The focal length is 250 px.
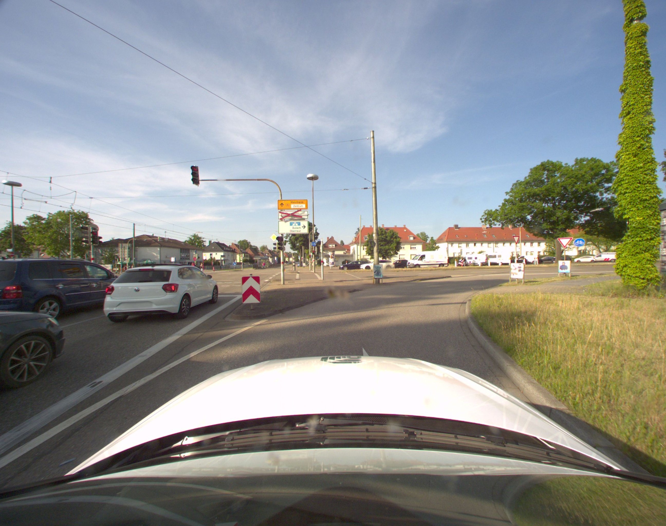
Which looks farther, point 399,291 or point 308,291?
point 399,291

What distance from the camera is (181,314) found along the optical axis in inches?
256

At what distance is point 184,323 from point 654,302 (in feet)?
42.9

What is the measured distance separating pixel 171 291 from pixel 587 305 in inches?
427

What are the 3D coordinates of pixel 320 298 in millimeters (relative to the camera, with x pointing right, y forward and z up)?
(-662, 9715, -1403)

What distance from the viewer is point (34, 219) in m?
54.7

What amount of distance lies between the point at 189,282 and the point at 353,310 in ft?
15.8

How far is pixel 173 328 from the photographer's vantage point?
5606mm

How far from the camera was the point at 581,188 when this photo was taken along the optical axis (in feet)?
91.2

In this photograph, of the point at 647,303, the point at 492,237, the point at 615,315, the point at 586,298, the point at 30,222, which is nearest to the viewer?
the point at 615,315

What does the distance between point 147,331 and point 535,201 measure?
45.2 m

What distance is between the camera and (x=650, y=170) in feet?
26.0

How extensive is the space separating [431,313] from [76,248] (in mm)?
83982

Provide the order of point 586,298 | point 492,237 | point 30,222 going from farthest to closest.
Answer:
point 492,237 > point 30,222 > point 586,298

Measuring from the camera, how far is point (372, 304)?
866cm

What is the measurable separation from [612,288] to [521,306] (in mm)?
4874

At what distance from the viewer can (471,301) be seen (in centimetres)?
832

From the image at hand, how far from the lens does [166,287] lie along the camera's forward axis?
6211mm

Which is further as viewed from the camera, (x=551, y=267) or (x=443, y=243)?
(x=443, y=243)

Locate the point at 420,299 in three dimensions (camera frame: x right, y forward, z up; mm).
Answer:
(3260, 9765, -1463)

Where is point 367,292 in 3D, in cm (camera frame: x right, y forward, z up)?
(139, 1184, -146)

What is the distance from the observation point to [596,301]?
7.02m

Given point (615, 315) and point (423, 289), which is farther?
point (423, 289)
